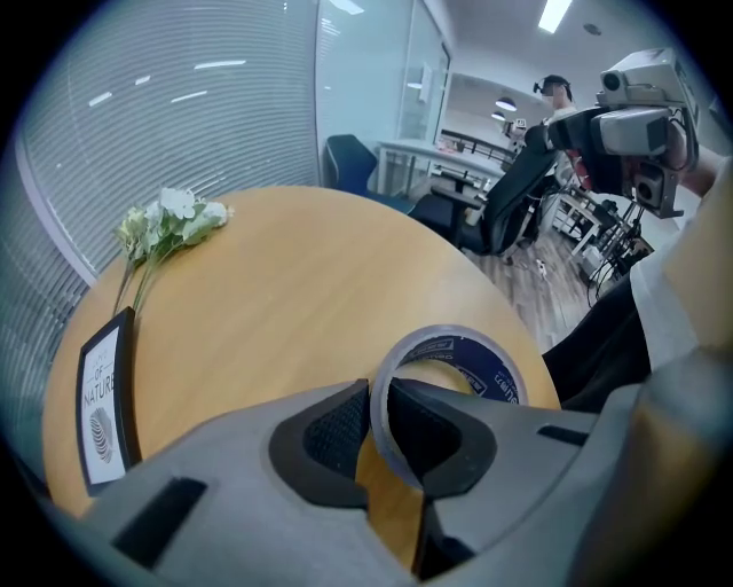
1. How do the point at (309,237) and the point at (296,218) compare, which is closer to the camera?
point at (309,237)
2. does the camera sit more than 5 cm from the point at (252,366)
Yep
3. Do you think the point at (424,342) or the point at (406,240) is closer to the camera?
point at (424,342)
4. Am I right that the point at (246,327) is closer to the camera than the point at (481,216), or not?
Yep
